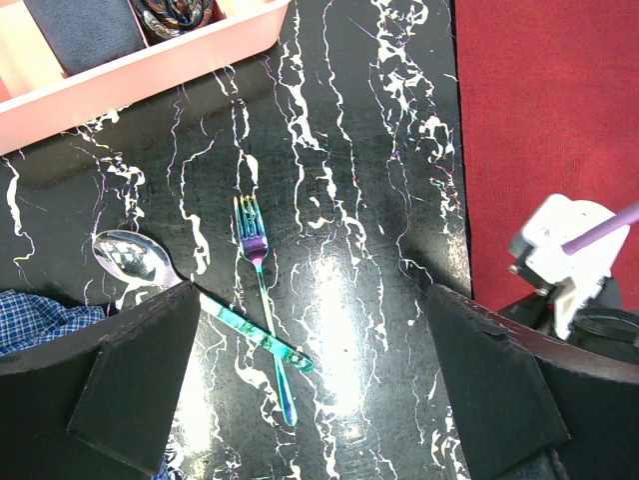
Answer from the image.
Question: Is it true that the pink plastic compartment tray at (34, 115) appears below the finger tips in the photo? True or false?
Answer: False.

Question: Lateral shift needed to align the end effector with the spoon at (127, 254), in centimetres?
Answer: It's 15.3 centimetres left.

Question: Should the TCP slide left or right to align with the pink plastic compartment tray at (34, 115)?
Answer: My answer: left.

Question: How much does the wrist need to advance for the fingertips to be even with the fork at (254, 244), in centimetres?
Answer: 14.3 centimetres or so.

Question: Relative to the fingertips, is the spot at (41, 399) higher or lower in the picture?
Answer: The spot at (41, 399) is lower in the picture.

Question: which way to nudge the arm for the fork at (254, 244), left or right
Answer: Left.

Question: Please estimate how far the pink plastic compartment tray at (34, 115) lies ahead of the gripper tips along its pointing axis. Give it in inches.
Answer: 6.3 inches.

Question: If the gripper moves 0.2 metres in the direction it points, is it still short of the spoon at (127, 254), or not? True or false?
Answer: false

